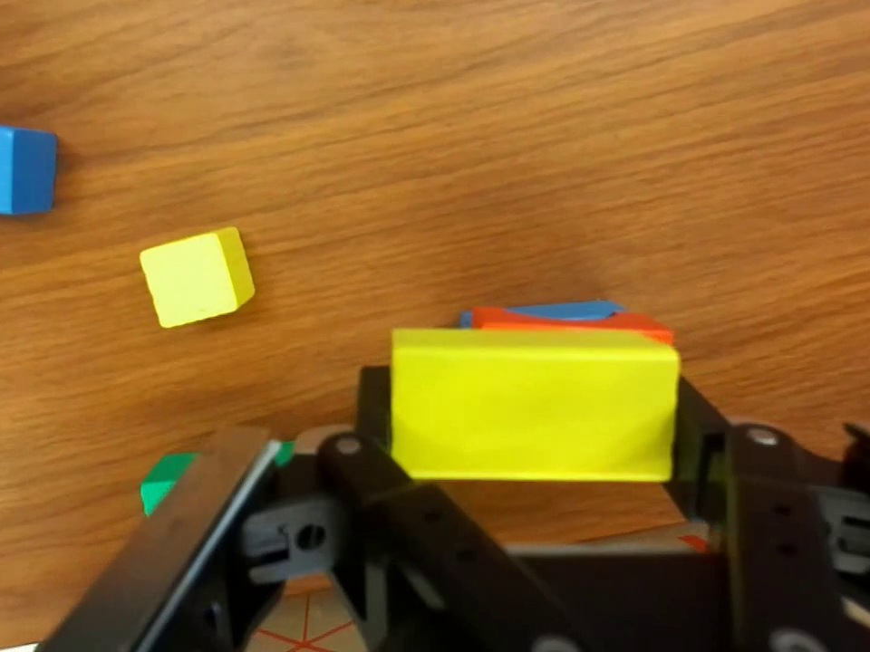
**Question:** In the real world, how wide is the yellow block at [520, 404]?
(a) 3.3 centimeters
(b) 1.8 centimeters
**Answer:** a

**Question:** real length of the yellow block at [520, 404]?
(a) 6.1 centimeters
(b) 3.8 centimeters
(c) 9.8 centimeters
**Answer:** a

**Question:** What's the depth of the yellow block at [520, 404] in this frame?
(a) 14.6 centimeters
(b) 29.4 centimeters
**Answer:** a

